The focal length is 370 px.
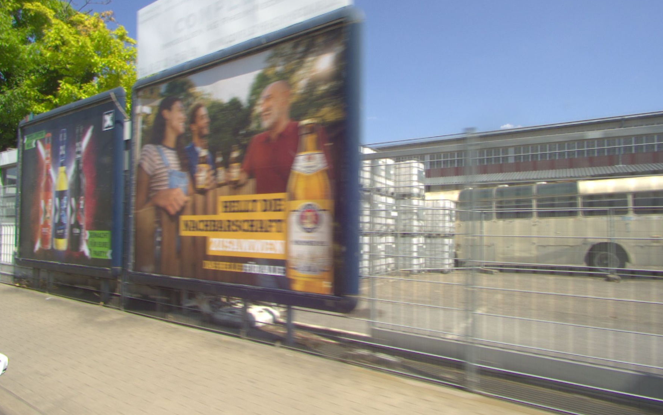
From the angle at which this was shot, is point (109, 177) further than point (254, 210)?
Yes

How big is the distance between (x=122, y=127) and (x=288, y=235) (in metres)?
3.52

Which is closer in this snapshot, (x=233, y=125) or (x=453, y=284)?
(x=233, y=125)

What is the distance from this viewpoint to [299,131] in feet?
12.5

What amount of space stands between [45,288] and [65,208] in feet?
5.74

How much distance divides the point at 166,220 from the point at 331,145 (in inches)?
107

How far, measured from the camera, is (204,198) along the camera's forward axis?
14.9ft

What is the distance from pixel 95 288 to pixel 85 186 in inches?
63.6

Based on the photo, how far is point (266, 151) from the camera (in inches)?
160

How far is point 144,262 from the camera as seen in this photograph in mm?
5151

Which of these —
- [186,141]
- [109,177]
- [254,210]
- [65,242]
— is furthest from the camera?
[65,242]

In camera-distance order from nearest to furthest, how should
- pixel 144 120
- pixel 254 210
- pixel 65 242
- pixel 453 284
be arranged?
1. pixel 254 210
2. pixel 144 120
3. pixel 65 242
4. pixel 453 284

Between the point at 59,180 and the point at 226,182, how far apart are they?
434 cm

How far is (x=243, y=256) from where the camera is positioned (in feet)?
13.7

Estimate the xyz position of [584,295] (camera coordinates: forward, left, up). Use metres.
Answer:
(7.63, -5.28, -1.77)

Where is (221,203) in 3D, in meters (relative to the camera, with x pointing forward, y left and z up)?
(4.41, 1.32, 0.04)

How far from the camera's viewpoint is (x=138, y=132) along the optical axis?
5368 millimetres

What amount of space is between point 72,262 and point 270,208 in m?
4.43

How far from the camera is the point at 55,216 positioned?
6.64 meters

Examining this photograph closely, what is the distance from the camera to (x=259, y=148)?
4115mm

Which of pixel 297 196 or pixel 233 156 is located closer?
pixel 297 196

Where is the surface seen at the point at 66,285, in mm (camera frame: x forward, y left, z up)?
(6548, 4760, -1347)

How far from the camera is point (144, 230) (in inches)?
205
